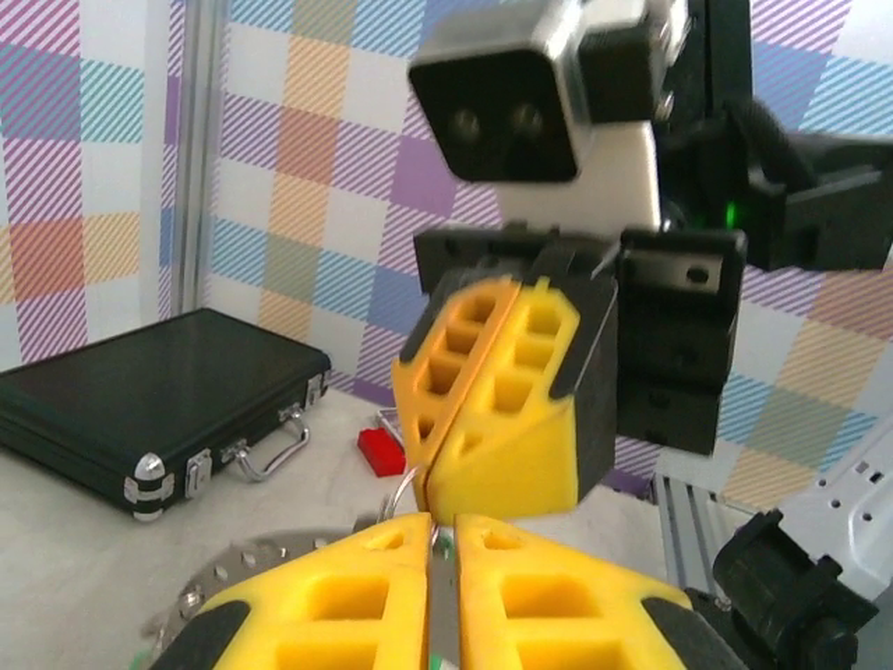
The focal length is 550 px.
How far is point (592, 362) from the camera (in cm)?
13.1
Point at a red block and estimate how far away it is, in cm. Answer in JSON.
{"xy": [380, 447], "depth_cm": 60.9}
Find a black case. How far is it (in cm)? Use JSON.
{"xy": [131, 412], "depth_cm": 48.5}
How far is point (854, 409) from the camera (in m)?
0.643
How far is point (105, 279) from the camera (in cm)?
71.7
